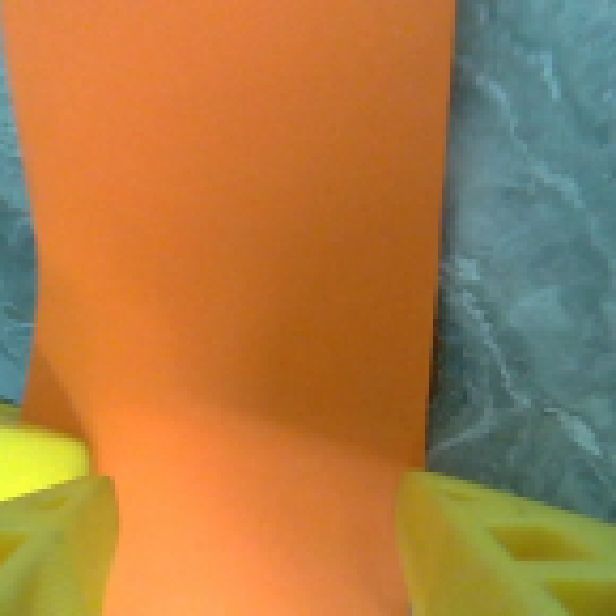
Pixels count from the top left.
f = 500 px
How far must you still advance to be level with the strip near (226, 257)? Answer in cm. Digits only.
3.9
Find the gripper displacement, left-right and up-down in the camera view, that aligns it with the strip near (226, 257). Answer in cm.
0.7 left, then 3.4 up
